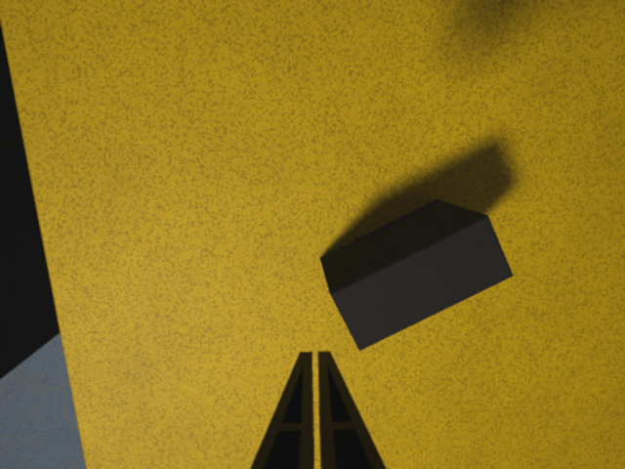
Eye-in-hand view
range to the spot at pixel <458, 298> from gripper tips: 134 millimetres.
TCP lateral offset to the box seen at <413, 270>: Right: 46 millimetres.
horizontal and vertical fingertip correction for the spot at pixel <135, 143>: Left: 103 millimetres and up: 48 millimetres.
the spot at pixel <453, 350> left or right of hand: Right.
fingertip plane to the spot at pixel <453, 350>: 184 millimetres.
